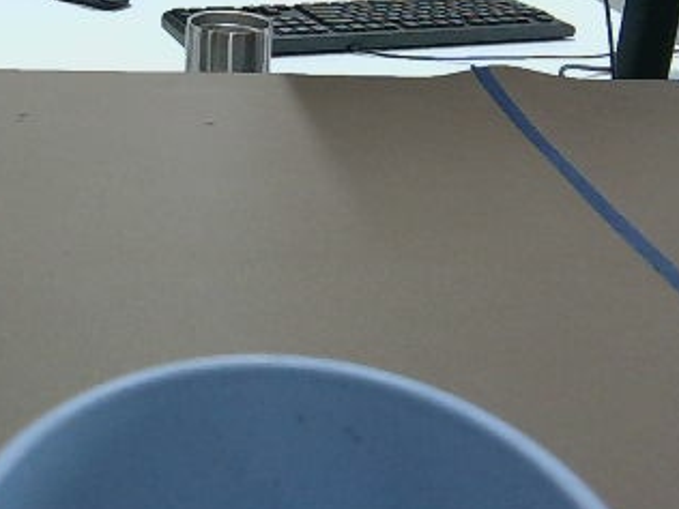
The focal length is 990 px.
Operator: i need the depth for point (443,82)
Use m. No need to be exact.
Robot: 0.62 meters.
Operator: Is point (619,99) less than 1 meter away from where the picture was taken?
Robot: Yep.
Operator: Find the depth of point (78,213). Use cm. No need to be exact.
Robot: 42 centimeters.
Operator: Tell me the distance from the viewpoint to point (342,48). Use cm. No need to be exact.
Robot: 103 centimeters.
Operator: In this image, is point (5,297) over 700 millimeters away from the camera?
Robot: Nope.
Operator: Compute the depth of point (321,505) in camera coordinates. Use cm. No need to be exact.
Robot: 15 centimeters.
